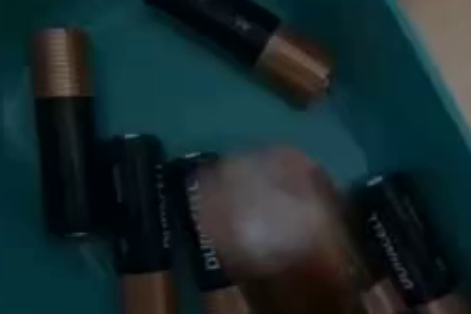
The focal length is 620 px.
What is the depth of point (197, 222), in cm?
14.2
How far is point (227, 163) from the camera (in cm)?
13.5
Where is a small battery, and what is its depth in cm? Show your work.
Location: (135, 167)
Endpoints: (111, 239), (172, 233)
Span in pixels = √((172 - 111)² + (239 - 233)²) = 61 px
True span ≈ 1.5 cm
Depth = focal length × true span / span in pixels = 620 × 1.5 / 61 = 15.2 cm
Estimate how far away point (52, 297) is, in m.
0.14
